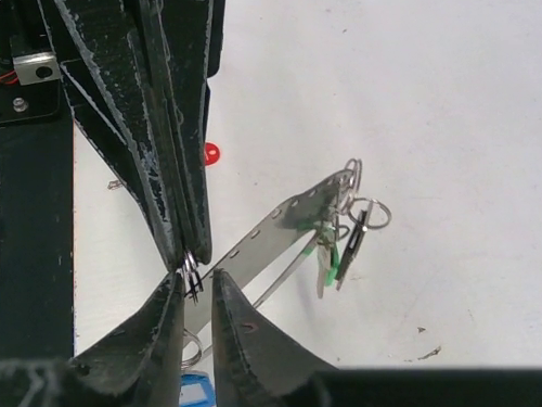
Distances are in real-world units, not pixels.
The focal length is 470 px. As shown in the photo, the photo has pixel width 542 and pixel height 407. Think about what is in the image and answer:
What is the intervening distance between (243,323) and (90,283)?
0.258m

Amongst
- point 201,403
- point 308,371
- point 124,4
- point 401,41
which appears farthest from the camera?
point 401,41

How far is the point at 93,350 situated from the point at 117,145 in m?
0.097

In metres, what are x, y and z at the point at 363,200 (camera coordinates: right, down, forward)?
(0.069, -0.002, 0.374)

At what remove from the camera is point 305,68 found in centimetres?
45.5

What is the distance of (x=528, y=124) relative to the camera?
0.431m

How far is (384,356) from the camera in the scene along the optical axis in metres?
0.310

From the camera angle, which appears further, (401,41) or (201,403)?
(401,41)

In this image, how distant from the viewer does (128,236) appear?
0.346 m

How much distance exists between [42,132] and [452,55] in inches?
15.20

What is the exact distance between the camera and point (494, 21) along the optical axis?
50.7 cm

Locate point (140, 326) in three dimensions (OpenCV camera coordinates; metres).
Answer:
(-0.028, 0.026, 0.095)

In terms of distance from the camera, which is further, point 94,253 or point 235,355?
point 94,253

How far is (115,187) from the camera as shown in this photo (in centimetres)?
36.9

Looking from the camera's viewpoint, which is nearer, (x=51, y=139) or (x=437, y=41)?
(x=51, y=139)

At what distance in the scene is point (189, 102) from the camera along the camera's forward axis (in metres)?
0.129

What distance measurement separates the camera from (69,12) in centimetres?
11.4

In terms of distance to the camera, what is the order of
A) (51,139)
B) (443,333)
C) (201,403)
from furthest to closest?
(51,139)
(443,333)
(201,403)

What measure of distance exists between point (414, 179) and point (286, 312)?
0.153m

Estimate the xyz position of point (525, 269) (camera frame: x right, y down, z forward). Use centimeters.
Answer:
(17.5, 4.7, 35.2)

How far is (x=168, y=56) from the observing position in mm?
125

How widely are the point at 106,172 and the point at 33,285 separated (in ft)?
0.363

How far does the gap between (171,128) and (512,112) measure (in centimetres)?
38.9
